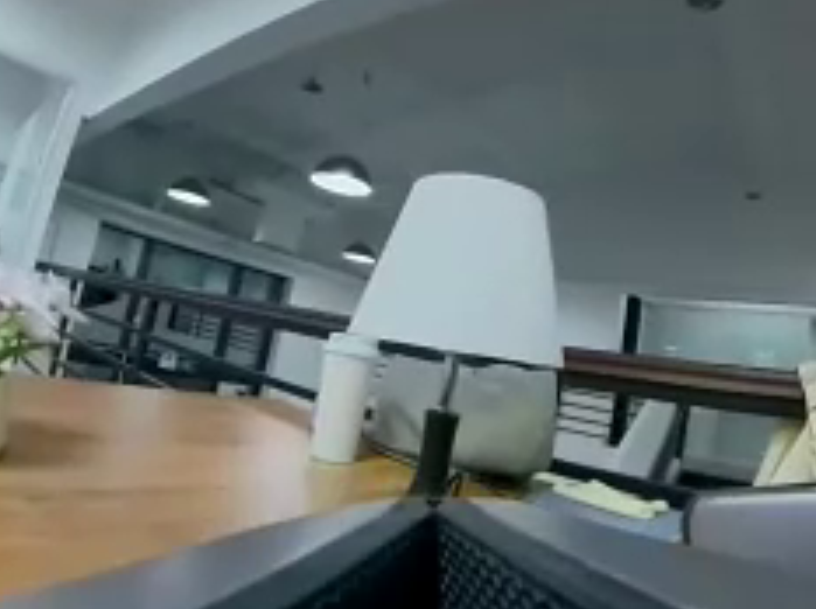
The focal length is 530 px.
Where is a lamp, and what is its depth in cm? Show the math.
Position in the image: (464, 278)
Edges: (381, 342), (555, 326)
Size in pixels = √((555 − 381)² + (342 − 326)²) = 175 px
Actual size ≈ 15.5 cm
Depth = focal length × actual size / size in pixels = 530 × 15.5 / 175 = 46.9 cm
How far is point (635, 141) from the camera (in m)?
4.615
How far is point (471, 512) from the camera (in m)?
0.101
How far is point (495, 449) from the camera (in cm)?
76.3
